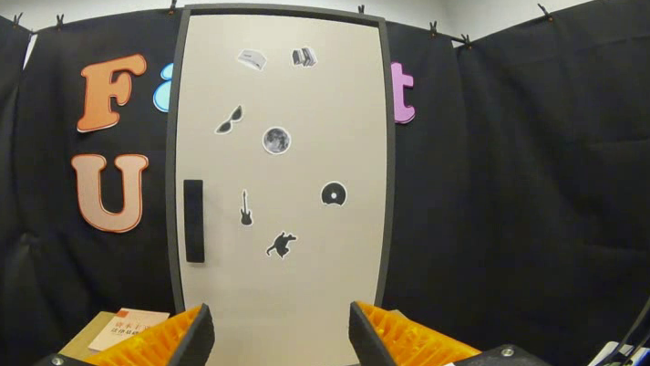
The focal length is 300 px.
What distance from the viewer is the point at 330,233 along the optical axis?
50.0 centimetres

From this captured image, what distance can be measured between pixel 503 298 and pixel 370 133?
42.29 inches

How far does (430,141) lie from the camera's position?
3.882ft

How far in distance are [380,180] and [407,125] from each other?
2.373ft

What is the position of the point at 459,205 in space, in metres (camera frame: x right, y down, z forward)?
(0.597, 0.111, 1.220)

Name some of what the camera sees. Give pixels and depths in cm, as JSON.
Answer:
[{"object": "booklet", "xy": [128, 327], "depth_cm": 58.9}, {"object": "shoe cabinet", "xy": [281, 191], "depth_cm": 47.4}]

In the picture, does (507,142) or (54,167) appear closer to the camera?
(54,167)

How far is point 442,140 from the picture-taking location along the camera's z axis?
119.9cm

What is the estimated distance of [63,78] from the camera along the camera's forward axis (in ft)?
2.470

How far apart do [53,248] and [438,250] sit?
1594 millimetres

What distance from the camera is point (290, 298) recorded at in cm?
49.0

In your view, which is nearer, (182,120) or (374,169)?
(182,120)

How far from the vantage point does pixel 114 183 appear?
84.6cm

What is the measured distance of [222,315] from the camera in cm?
46.2

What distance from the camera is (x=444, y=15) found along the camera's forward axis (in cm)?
167.2

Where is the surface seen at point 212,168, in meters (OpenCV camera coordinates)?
(-0.174, -0.027, 0.443)

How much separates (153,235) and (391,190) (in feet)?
2.661

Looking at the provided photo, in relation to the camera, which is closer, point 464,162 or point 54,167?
point 54,167
